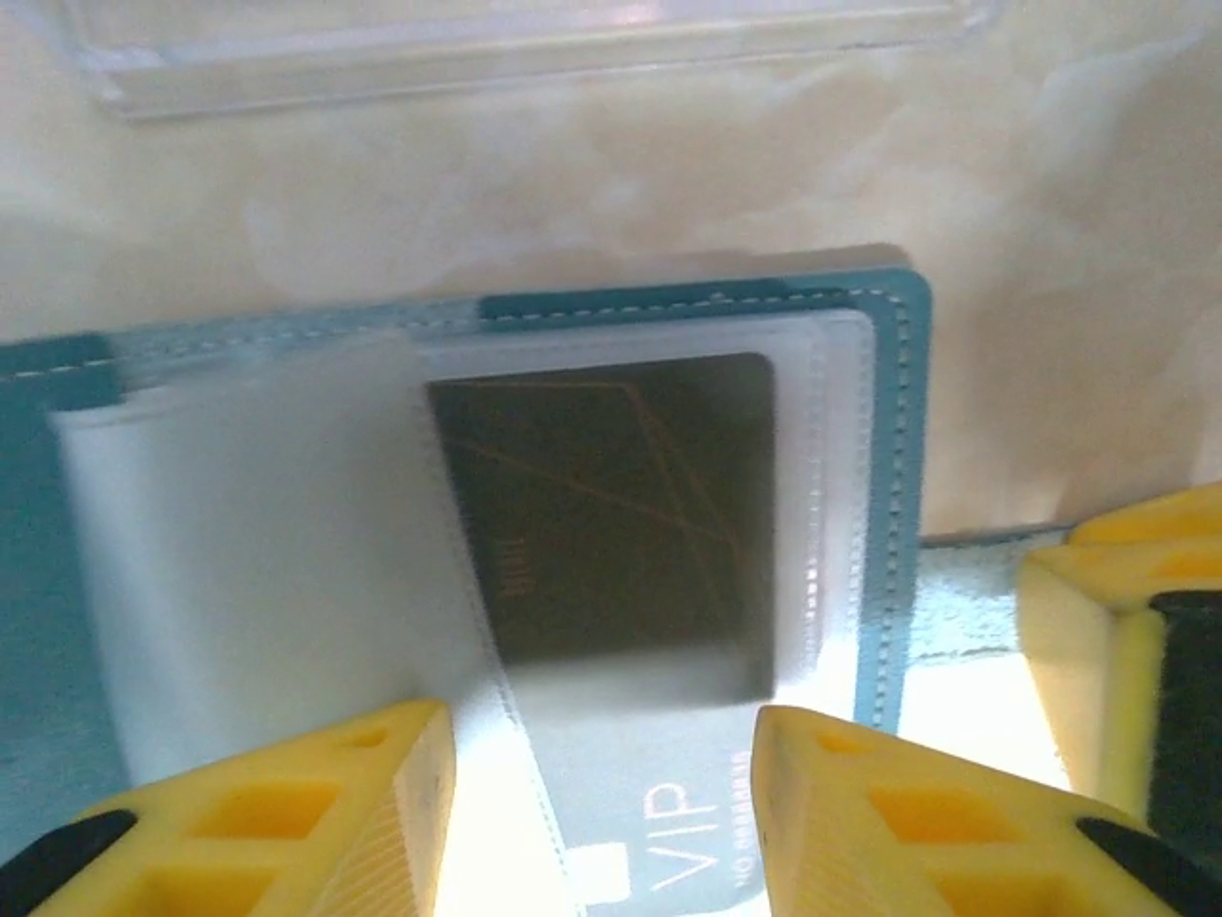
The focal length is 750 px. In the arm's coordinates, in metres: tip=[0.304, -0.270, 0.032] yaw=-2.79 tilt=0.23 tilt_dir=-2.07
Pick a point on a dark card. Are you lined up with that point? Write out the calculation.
Dark card: at (611, 516)
Going straight down, the gripper lands at: (588, 680)
Gap right in the image ≈ 0.004 m
Gap up in the image ≈ 0.024 m
Image right, in the arm's axes = (cos(yaw), sin(yaw)) = (cos(-2.79), sin(-2.79)) = (-0.939, -0.344)
Image up, in the arm's axes = (-sin(yaw), cos(yaw)) = (0.344, -0.939)
Move = gap right × image right + gap up × image up = 0.004 × (-0.939, -0.344) + 0.024 × (0.344, -0.939) = (0.004, -0.024) m
New position = tip + move = (0.304, -0.270) + (0.004, -0.024) = (0.308, -0.294) m
Length of the move = √(0.004² + (-0.024)²) = 0.024 m
Lined up (within 0.02 m)? 0.024 ≥ 0.02, so no
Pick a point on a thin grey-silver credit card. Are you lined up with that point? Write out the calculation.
Thin grey-silver credit card: at (669, 851)
Going straight down, the gripper lands at: (588, 680)
Gap right in the image ≈ 0.013 m
Gap up in the image ≈ -0.032 m
Image right, in the arm's axes = (cos(yaw), sin(yaw)) = (cos(-2.79), sin(-2.79)) = (-0.939, -0.344)
Image up, in the arm's axes = (-sin(yaw), cos(yaw)) = (0.344, -0.939)
Move = gap right × image right + gap up × image up = 0.013 × (-0.939, -0.344) + (-0.032) × (0.344, -0.939) = (-0.023, 0.026) m
New position = tip + move = (0.304, -0.270) + (-0.023, 0.026) = (0.281, -0.244) m
Length of the move = √((-0.023)² + 0.026²) = 0.035 m
Lined up (within 0.02 m)? 0.035 ≥ 0.02, so no
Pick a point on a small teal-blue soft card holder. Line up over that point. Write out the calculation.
Small teal-blue soft card holder: at (902, 478)
Going straight down, the gripper lands at: (588, 680)
Gap right in the image ≈ 0.046 m
Gap up in the image ≈ 0.027 m
Image right, in the arm's axes = (cos(yaw), sin(yaw)) = (cos(-2.79), sin(-2.79)) = (-0.939, -0.344)
Image up, in the arm's axes = (-sin(yaw), cos(yaw)) = (0.344, -0.939)
Move = gap right × image right + gap up × image up = 0.046 × (-0.939, -0.344) + 0.027 × (0.344, -0.939) = (-0.034, -0.041) m
New position = tip + move = (0.304, -0.270) + (-0.034, -0.041) = (0.270, -0.311) m
Length of the move = √((-0.034)² + (-0.041)²) = 0.053 m
Lined up before the move (within 0.02 m)? 0.053 ≥ 0.02, so no
